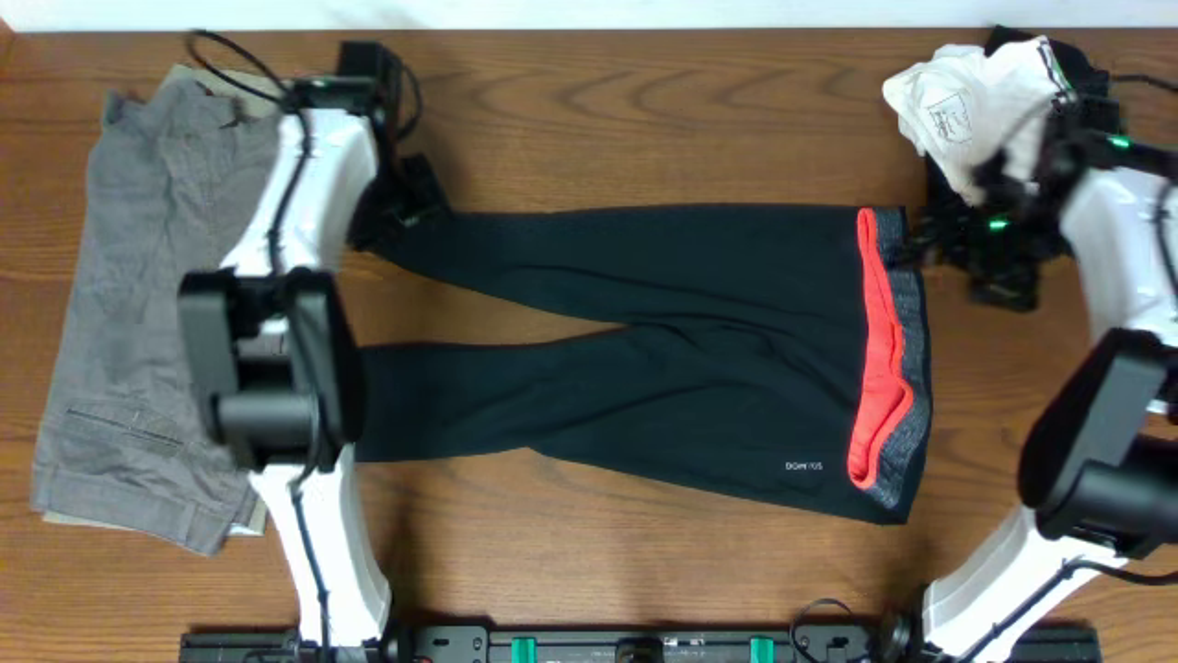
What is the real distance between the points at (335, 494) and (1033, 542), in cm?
46.8
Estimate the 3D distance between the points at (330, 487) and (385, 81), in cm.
37.3
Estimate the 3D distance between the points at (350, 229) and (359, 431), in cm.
30.5
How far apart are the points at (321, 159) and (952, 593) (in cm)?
58.1
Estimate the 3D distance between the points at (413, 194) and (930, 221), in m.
0.499
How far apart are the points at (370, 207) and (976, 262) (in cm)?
56.3
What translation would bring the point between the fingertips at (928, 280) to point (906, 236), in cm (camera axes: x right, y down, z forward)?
-3.9, -4.1, -4.1
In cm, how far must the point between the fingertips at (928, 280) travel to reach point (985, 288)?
9.4
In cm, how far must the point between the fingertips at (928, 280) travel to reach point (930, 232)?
9.6
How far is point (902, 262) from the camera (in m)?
0.794
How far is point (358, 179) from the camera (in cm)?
64.5
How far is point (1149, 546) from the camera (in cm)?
50.6
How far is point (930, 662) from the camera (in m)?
0.677
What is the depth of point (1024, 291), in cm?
78.1
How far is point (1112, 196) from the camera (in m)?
0.576
